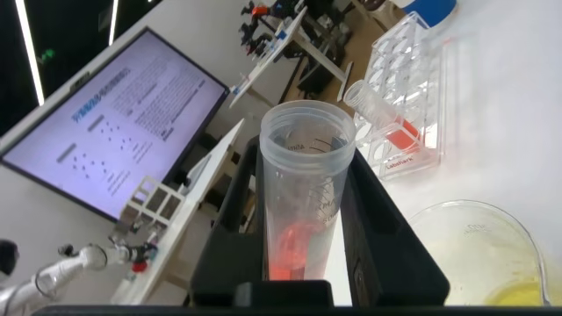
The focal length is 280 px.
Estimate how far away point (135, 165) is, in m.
2.687
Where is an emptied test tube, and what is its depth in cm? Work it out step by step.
Position in the image: (362, 97)
Edge pixels: (350, 87), (413, 145)
Span in the image = √((413 - 350)² + (145 - 87)²) = 86 px
Real span ≈ 10.1 cm
Depth = focal length · real span / span in the image = 280 · 10.1 / 86 = 32.9 cm
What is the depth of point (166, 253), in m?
1.318
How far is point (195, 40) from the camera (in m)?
3.822
